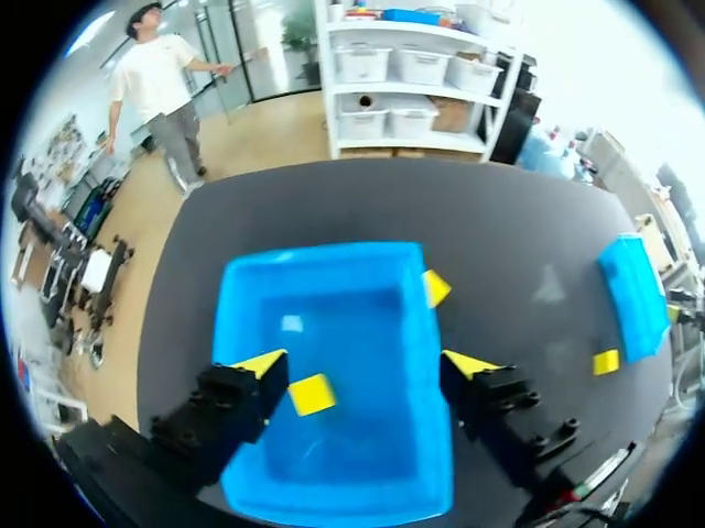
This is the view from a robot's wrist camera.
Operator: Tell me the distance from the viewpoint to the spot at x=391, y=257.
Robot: around 7.6 in
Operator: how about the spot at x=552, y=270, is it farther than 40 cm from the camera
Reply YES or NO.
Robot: NO
